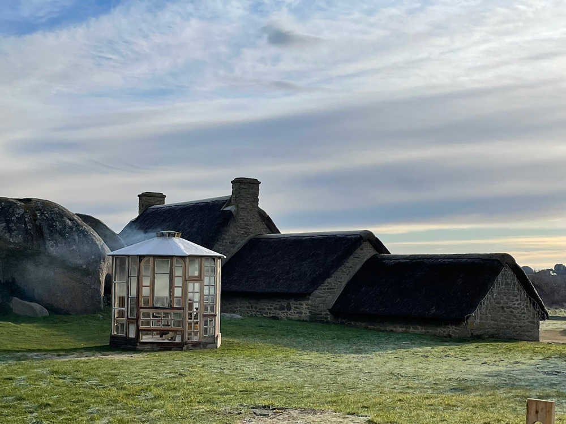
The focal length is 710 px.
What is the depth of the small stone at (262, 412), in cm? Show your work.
Edge pixels: (251, 411), (273, 412)
Actual size ≈ 32.0 cm
Apparent size = √((273 - 251)² + (412 - 411)²) = 22 px
Depth = focal length · actual size / apparent size = 710 · 32.0 / 22 = 1032.7 cm
